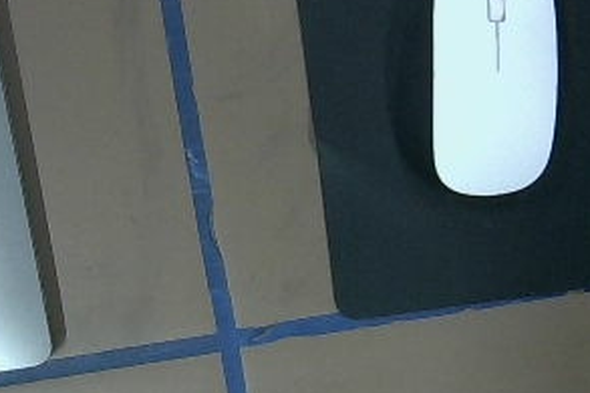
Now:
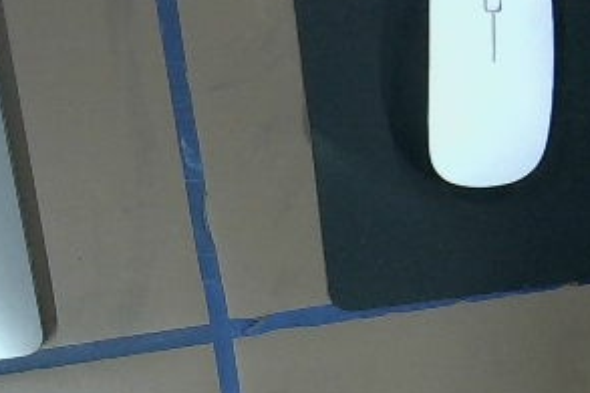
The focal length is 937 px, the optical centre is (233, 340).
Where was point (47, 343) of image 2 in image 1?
[56, 353]
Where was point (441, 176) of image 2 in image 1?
[446, 185]
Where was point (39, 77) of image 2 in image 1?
[46, 90]
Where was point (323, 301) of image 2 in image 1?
[329, 310]
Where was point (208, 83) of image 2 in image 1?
[214, 95]
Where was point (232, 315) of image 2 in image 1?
[239, 324]
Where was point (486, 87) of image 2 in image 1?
[490, 97]
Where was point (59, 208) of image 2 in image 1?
[67, 220]
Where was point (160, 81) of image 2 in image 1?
[166, 93]
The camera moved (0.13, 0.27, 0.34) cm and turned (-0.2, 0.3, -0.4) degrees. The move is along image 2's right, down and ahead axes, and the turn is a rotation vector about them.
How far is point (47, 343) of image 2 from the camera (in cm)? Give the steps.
In image 1: (56, 353)
Lens distortion: small
With the camera's turn undone = (56, 353) rotated by (0.2, -0.3, 0.4) degrees = (51, 348)
Parallax in y = 348 - 343 = 5 px, too small to triangulate
Depth by eye ~ 47.9 cm
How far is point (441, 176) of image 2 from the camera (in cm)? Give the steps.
In image 1: (446, 185)
Lens distortion: small
With the camera's turn undone = (446, 185) rotated by (0.2, -0.3, 0.4) degrees = (442, 183)
Parallax in y = 183 - 176 = 7 px, too small to triangulate
Depth by eye ~ 45.0 cm
